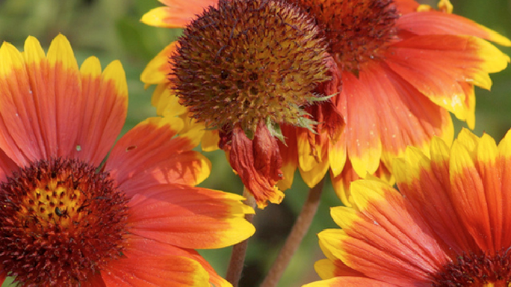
What distance is point (453, 275) from the camera at? Tell me briefly.
Answer: Point (453, 275) lies at roughly 8.6 in from the camera.
Less than 10 in from the camera: is that where the dark red flower center at (251, 65) is? True or false?
Answer: True
depth from camera for the hairy flower stem at (270, 282)
Tell me briefly.
Answer: From the lens, the hairy flower stem at (270, 282) is about 8.4 in away.
quick q: point (170, 145) under 5 in from the cam? True or false?
Answer: False
How far off is point (69, 193) from whoever took this picture? Tell me briefly.
Answer: Point (69, 193) lies at roughly 8.3 in from the camera.
Give me the range from the camera to point (451, 248). Tell me briefly.
Answer: The range from the camera to point (451, 248) is 8.7 in.
